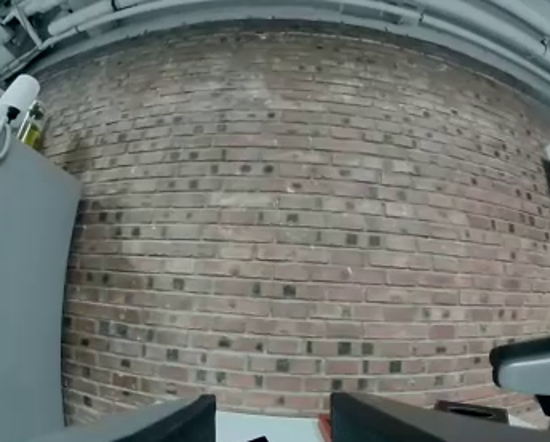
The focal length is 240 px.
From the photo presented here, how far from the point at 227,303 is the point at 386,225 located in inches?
22.89

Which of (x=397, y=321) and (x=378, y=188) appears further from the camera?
(x=378, y=188)

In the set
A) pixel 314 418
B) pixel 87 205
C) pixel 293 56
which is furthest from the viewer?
pixel 293 56

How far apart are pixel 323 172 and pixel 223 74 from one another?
2.074 ft

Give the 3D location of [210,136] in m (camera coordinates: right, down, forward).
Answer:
(-0.238, -0.320, 0.899)

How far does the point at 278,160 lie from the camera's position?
2.821ft

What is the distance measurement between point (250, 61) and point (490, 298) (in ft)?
4.486

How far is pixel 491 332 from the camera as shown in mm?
654

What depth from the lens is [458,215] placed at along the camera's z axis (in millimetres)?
796

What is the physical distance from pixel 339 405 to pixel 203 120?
40.02 inches

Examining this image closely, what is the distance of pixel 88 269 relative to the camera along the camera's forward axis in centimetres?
74.4

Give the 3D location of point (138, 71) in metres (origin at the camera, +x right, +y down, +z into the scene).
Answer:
(-0.650, -0.767, 1.056)

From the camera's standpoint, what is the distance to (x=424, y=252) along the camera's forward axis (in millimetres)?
752

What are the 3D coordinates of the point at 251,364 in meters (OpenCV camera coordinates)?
(-0.071, 0.432, 0.643)

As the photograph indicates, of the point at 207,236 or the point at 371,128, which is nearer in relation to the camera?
the point at 207,236

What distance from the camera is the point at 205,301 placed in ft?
2.320

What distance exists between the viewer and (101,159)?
2.930 feet

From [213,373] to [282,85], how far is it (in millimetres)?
1107

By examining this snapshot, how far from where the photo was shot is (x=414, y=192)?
0.821 metres

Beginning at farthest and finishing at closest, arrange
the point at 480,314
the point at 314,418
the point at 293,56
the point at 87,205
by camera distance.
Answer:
1. the point at 293,56
2. the point at 87,205
3. the point at 480,314
4. the point at 314,418

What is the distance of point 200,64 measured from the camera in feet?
3.411

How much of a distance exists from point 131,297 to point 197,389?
1.256 ft

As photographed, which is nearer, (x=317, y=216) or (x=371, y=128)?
(x=317, y=216)
